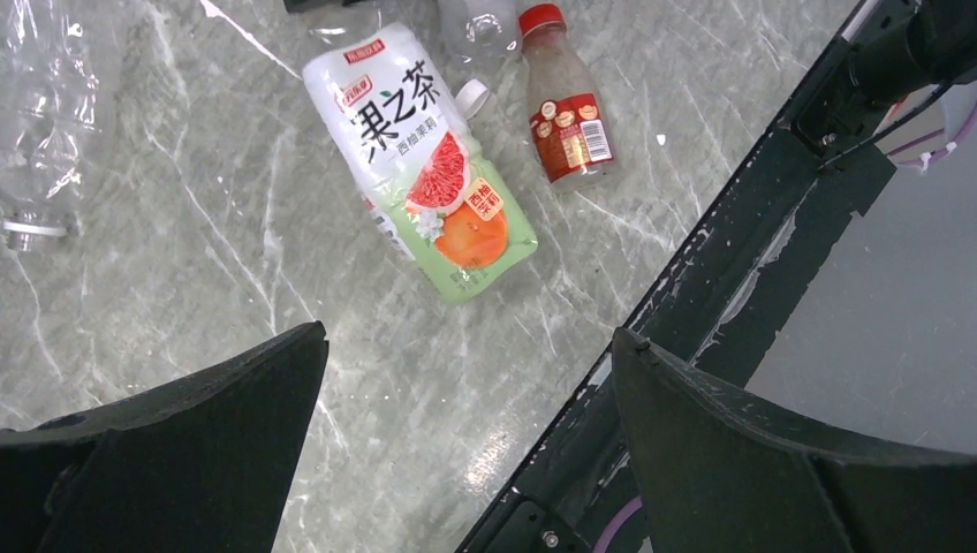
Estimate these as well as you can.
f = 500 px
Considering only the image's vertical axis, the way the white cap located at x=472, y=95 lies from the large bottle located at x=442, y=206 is up.
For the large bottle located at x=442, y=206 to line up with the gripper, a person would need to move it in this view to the right.
